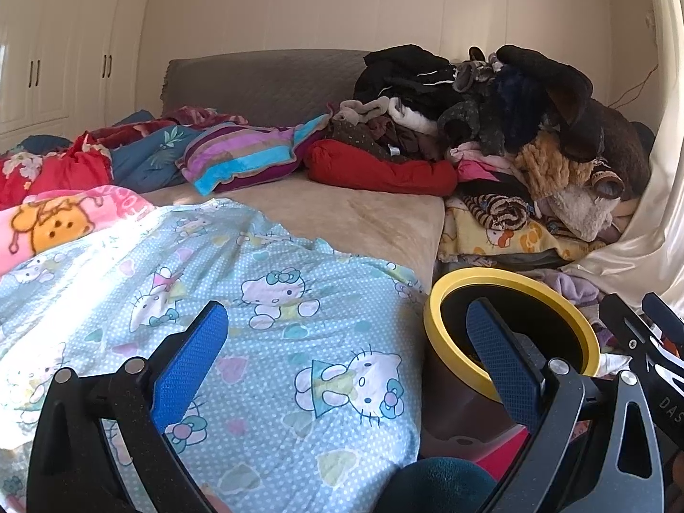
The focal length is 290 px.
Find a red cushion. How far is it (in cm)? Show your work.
Position in the image: (382, 170)
Edges: (304, 157), (456, 185)
Span in pixels = √((456 - 304)² + (185 - 157)²) = 155 px
Actual span ≈ 53.8 cm
Distance from the camera = focal length × actual span / span in pixels = 290 × 53.8 / 155 = 100.7 cm
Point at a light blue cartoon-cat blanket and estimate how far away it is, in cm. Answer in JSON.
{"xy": [268, 285], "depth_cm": 40.1}
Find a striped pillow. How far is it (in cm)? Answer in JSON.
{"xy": [244, 156], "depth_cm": 80.3}
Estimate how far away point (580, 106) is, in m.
0.590
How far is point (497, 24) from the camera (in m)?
1.287
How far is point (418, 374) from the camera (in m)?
0.310
